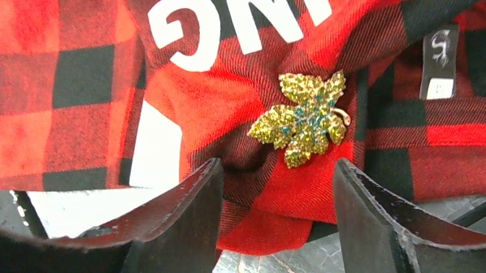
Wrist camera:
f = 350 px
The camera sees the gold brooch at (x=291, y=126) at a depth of 13.8 cm.
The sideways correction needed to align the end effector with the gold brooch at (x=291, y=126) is 0.6 cm right.
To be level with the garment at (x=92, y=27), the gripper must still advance 10.2 cm.
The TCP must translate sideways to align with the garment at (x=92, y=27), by 11.6 cm left.
